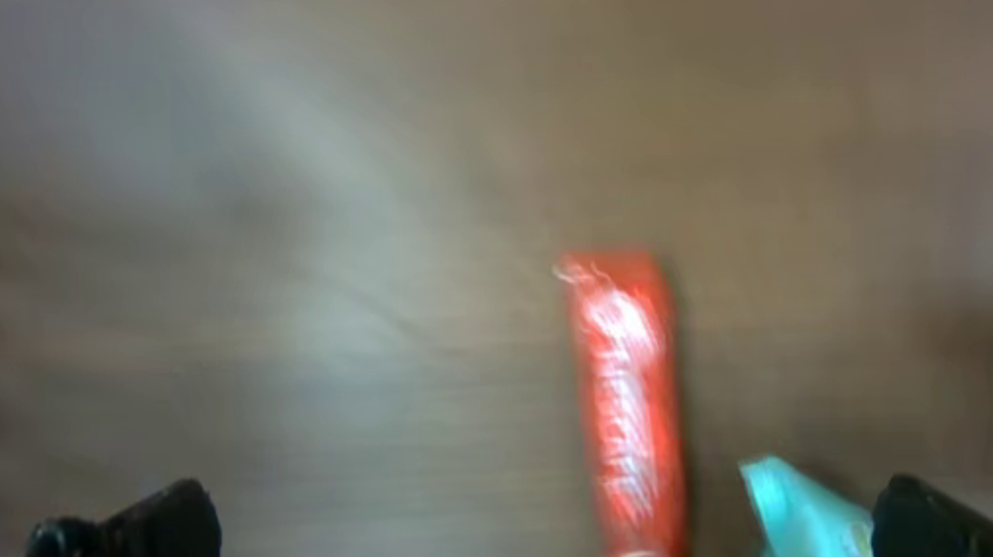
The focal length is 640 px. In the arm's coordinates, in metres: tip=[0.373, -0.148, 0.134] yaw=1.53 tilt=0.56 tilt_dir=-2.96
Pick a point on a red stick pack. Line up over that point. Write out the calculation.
Red stick pack: at (619, 299)
Where the gripper would land: (602, 418)
Gap right in the picture ~ 0.006 m
Gap up in the picture ~ 0.044 m
Picture right, in the arm's axes = (cos(yaw), sin(yaw)) = (cos(1.53), sin(1.53)) = (0.041, 0.999)
Picture up, in the arm's axes = (-sin(yaw), cos(yaw)) = (-0.999, 0.041)
Move = gap right * picture right + gap up * picture up = 0.006 * (0.041, 0.999) + 0.044 * (-0.999, 0.041) = (-0.044, 0.008) m
New position = tip + move = (0.373, -0.148) + (-0.044, 0.008) = (0.329, -0.140) m
Length of the move = sqrt((-0.044)**2 + 0.008**2) = 0.045 m
Already lined up (within 0.02 m)? 0.045 >= 0.02, so no
